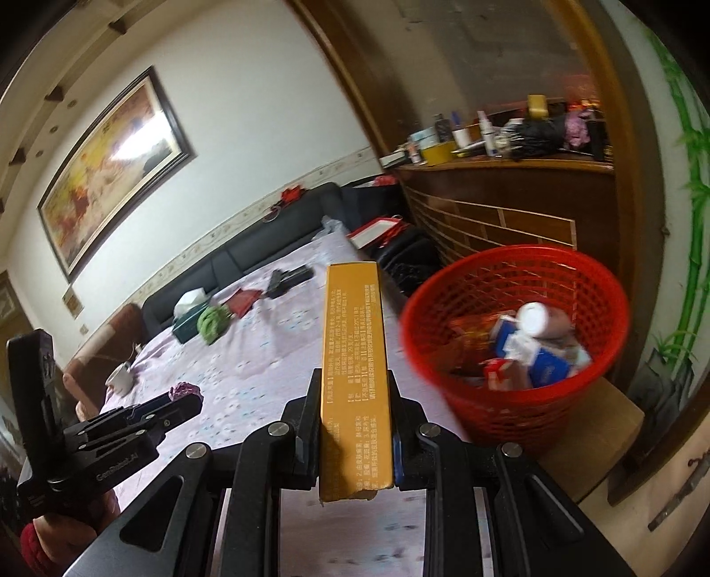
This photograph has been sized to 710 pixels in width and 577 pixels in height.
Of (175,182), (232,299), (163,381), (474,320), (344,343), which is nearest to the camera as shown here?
(344,343)

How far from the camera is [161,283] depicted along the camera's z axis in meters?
1.830

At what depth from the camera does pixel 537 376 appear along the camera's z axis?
176mm

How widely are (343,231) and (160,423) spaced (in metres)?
1.391

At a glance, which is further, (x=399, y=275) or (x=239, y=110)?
(x=239, y=110)

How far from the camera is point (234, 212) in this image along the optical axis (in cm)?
171.7

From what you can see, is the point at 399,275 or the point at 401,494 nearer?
the point at 401,494

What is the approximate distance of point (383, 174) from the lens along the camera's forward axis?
144.1 cm

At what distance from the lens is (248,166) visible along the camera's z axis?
159.3 centimetres

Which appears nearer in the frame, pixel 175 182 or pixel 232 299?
pixel 232 299

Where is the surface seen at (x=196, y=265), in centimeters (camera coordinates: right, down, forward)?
(-107.2, -29.0, 168.6)

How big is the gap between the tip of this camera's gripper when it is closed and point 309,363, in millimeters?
208

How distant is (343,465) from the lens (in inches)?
2.98

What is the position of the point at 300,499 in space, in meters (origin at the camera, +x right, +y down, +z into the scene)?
(-0.039, 0.153, 0.176)

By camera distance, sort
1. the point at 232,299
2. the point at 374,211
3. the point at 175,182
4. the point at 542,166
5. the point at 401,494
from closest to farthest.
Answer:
the point at 401,494 → the point at 542,166 → the point at 232,299 → the point at 374,211 → the point at 175,182

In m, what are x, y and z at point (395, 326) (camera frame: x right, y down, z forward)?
(0.054, 0.023, 0.317)

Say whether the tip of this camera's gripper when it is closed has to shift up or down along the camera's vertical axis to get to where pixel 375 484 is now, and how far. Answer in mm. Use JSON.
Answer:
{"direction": "down", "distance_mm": 18}

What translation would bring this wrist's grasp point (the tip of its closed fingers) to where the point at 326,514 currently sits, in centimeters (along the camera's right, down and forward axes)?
(-1.8, 11.5, 2.7)

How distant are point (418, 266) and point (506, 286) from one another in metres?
0.847

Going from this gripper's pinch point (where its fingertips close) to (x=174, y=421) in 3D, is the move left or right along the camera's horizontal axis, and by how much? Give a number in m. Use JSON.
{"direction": "left", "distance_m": 0.130}

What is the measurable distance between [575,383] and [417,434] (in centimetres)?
12.0

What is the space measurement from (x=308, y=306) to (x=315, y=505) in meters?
0.343

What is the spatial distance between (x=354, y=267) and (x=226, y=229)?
6.332 feet

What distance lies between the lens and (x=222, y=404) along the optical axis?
1.097 feet

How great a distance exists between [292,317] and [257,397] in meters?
0.177

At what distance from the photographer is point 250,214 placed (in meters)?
1.737

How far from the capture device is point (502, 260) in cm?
27.3
